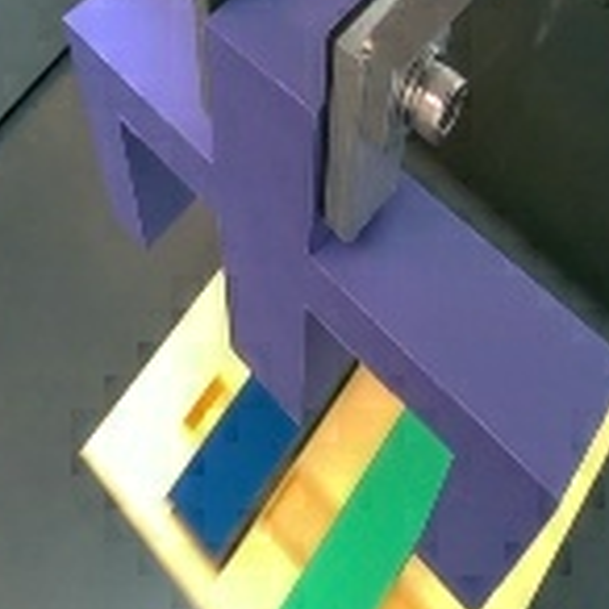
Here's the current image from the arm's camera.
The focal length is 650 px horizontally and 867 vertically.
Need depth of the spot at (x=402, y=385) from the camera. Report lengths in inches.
5.7 in
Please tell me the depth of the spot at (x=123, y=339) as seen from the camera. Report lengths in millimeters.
459 mm
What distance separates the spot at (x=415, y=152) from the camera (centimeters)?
50.8 cm
